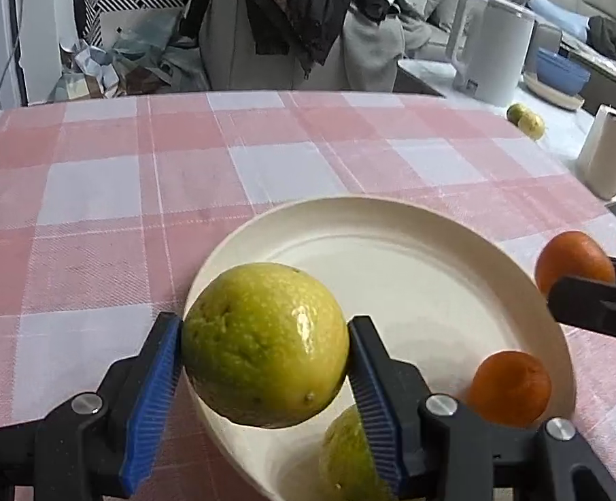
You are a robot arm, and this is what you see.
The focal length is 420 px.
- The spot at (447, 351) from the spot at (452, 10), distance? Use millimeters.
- 1701mm.
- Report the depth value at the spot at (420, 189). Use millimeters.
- 372mm.
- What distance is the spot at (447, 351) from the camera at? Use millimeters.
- 237mm.
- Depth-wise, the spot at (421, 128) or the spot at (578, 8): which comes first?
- The spot at (421, 128).
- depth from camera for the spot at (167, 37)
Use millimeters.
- 1512mm.
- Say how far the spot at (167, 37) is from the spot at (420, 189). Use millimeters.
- 1565mm.
